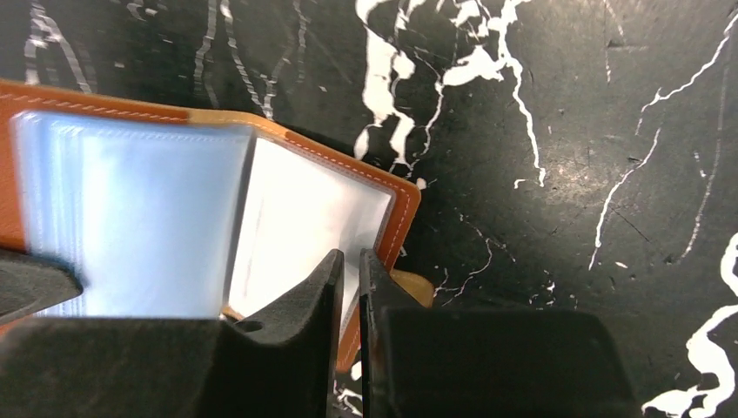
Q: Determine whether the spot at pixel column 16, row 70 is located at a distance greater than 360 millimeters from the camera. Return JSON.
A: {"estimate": false}
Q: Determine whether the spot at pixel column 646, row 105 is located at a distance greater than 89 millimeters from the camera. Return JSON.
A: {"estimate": true}
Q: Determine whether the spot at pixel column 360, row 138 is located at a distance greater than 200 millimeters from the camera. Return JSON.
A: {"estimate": false}
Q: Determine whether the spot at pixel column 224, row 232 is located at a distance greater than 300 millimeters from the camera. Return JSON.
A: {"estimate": false}
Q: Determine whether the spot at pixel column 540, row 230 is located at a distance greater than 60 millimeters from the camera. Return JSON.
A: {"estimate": true}
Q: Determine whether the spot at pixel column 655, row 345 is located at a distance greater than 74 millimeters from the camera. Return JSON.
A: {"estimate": true}
